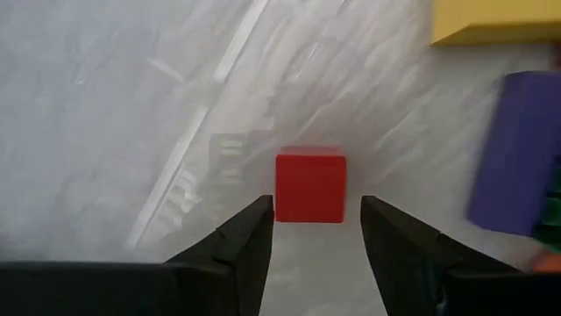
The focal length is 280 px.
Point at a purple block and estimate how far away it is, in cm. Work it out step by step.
Position in the image: (519, 162)
Edges: (499, 231), (547, 71)
Size in the image = √((547 - 499)² + (231 - 71)²) = 167 px
Actual size ≈ 7.6 cm
Distance from the camera = focal length × actual size / size in the image = 280 × 7.6 / 167 = 12.7 cm
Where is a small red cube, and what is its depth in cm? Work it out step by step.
Position in the image: (308, 186)
Edges: (275, 184), (346, 184)
Size in the image = 346 - 275 = 71 px
Actual size ≈ 3.0 cm
Distance from the camera = focal length × actual size / size in the image = 280 × 3.0 / 71 = 11.8 cm
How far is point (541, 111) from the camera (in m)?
0.125
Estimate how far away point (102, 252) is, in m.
0.161
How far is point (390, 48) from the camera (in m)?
0.136
